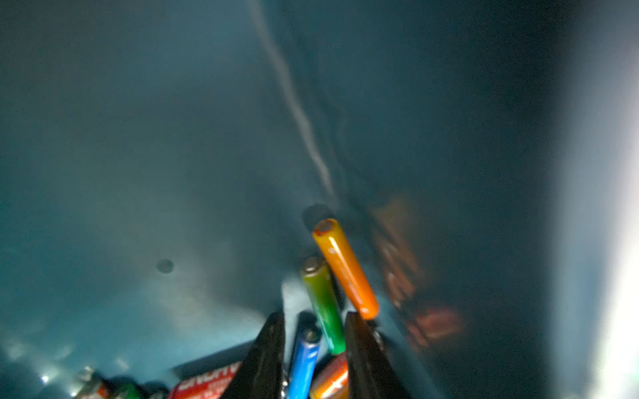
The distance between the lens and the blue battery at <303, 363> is 9.6 centimetres.
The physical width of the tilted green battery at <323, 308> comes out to 1.0 centimetres.
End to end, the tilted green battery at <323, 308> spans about 4.1 centimetres.
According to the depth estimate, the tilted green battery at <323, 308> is 8.7 centimetres from the camera.
